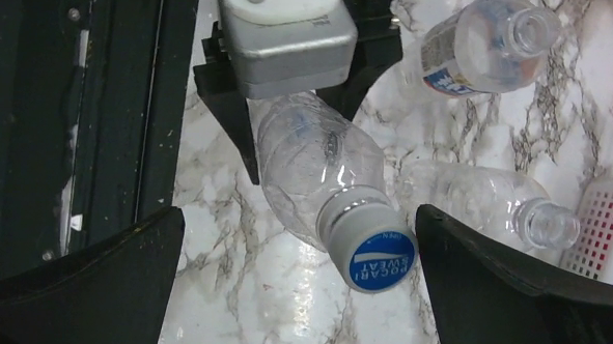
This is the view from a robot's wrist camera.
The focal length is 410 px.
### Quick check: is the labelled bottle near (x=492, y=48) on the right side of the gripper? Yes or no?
yes

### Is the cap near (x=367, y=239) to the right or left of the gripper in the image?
right

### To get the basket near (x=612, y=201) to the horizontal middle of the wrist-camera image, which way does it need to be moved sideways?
left

